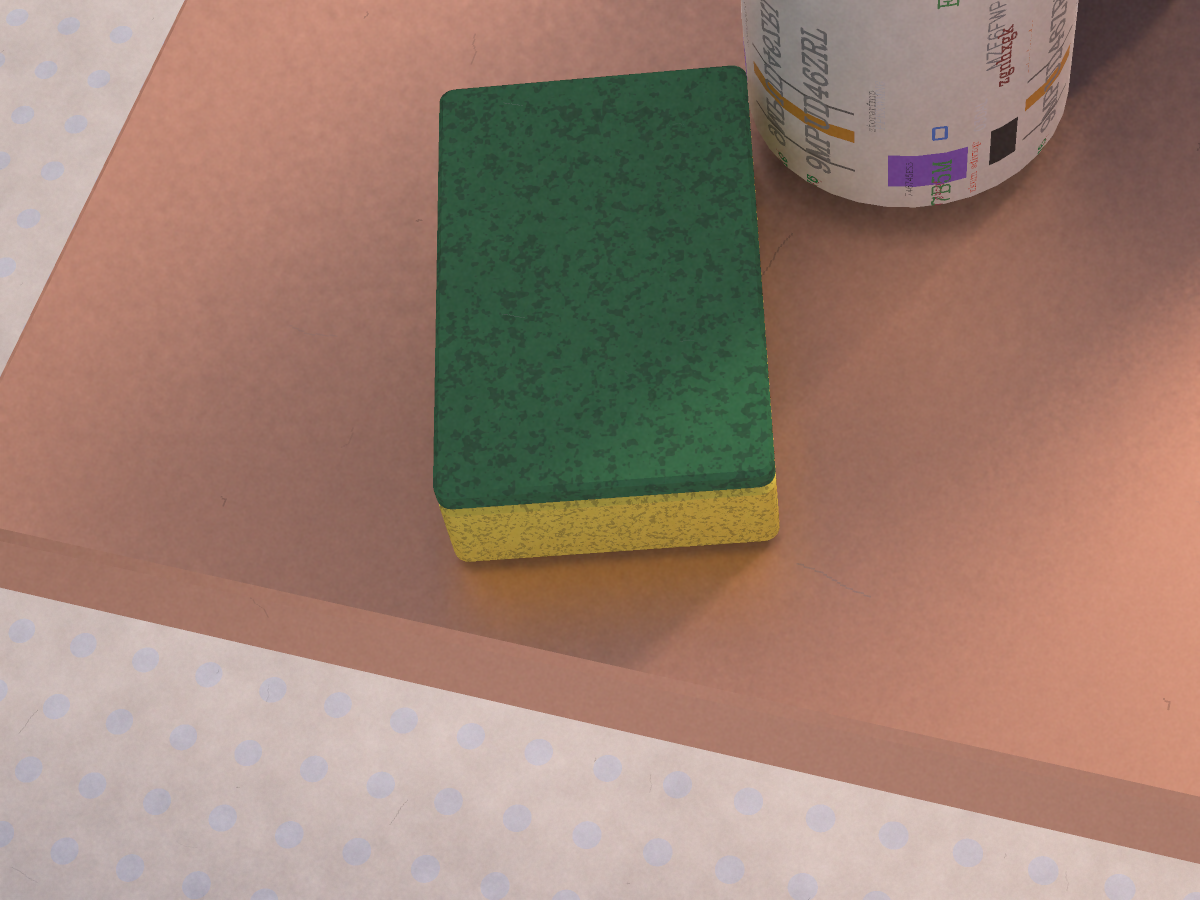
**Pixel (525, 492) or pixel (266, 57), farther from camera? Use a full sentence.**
Between pixel (525, 492) and pixel (266, 57), the more distant from the lens is pixel (266, 57).

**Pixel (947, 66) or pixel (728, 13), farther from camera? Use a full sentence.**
Between pixel (947, 66) and pixel (728, 13), the more distant from the lens is pixel (728, 13).

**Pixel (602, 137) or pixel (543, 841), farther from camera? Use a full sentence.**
Between pixel (602, 137) and pixel (543, 841), the more distant from the lens is pixel (543, 841).

